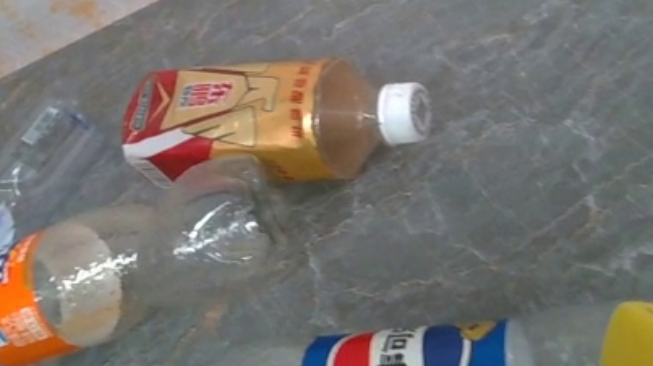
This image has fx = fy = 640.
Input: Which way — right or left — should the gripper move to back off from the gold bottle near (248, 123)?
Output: Right
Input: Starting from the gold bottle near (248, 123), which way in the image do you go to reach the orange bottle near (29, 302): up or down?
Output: Down
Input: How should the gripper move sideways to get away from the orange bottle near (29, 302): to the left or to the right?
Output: Right
